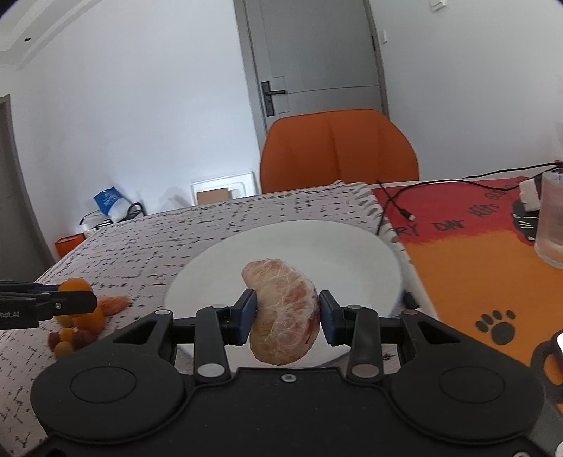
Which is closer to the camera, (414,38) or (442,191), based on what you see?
(442,191)

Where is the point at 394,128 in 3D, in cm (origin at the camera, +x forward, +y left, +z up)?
(71.3, -32.0, 31.7)

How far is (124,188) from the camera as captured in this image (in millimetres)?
1780

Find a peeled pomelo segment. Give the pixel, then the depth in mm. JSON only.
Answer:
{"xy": [285, 309], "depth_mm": 123}

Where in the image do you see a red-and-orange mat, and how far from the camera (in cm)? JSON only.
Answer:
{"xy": [493, 253], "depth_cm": 24.4}

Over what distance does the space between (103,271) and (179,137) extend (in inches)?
60.54

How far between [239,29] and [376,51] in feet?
2.914

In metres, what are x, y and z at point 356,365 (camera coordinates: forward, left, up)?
(0.059, -0.017, -0.034)

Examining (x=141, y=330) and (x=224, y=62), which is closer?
(x=141, y=330)

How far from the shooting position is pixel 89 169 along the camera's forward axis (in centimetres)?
169.5

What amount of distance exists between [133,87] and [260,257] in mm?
1917

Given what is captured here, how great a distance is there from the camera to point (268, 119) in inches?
61.55

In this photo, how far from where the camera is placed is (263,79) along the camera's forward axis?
144.7 cm

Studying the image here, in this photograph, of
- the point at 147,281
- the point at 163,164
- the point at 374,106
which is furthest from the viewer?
the point at 163,164

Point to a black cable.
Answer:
(398, 207)

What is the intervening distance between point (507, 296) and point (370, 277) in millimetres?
146

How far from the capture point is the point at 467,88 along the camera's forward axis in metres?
0.651

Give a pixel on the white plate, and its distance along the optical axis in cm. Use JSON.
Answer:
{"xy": [317, 246], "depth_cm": 27.9}

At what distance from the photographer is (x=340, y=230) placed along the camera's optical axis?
27.3 centimetres

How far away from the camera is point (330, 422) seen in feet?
0.134

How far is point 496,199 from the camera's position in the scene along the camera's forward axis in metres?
0.368
